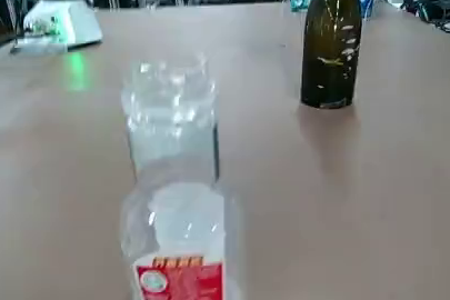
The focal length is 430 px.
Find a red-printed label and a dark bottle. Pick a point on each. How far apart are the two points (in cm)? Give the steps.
Red-printed label: at (178, 283), depth ≈ 20.6 cm
Dark bottle: at (333, 19), depth ≈ 62.6 cm
Difference in the image plane ≈ 35.4 cm
Depth difference = 62.6 − 20.6 = 42.0 cm
Total distance = √(difference in the image plane² + depth difference²) = √(35.4² + 42.0²) = 54.9 cm
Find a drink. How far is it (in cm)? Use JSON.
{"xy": [180, 221], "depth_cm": 19.5}
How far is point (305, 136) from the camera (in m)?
0.595
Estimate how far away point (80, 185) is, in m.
0.500
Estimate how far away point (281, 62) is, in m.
0.934
